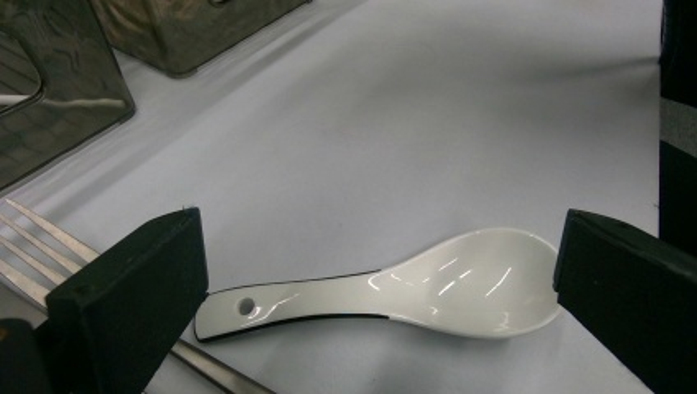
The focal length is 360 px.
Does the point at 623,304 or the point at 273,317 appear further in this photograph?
the point at 273,317

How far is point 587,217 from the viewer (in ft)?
0.256

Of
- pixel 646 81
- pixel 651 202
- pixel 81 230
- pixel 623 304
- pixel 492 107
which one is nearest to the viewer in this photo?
pixel 623 304

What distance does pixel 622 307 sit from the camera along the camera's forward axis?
2.73 inches

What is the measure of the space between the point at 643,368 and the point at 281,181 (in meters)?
0.145

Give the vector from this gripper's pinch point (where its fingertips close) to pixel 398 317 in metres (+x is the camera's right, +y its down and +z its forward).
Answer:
(0.008, 0.035, 0.012)

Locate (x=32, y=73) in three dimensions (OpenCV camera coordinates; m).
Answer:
(-0.128, -0.050, 0.143)

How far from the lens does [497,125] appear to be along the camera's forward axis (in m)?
0.215

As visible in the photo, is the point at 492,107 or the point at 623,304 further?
the point at 492,107

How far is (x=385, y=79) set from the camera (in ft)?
0.769

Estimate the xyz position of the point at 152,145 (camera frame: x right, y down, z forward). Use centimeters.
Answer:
(-10.0, -2.7, 18.1)

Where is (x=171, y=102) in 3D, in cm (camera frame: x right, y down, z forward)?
(-10.1, -5.4, 20.2)

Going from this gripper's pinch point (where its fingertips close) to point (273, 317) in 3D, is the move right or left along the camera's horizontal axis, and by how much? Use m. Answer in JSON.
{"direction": "left", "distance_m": 0.035}

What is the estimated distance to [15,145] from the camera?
149 millimetres

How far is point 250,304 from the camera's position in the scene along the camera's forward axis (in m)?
0.127

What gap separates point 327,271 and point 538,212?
109 millimetres

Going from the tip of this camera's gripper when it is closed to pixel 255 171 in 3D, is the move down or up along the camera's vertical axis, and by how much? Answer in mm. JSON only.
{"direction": "up", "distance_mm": 20}

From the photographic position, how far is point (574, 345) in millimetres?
137

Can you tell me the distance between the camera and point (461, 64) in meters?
0.254

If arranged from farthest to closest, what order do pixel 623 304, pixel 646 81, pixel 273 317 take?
pixel 646 81
pixel 273 317
pixel 623 304

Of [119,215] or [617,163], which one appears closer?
[119,215]

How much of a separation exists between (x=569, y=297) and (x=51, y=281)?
0.172 meters

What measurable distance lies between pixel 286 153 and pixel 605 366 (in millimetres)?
164

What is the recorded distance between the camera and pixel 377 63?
245mm

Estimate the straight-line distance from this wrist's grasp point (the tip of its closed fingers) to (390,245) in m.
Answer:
0.047

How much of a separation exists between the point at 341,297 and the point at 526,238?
0.075 metres
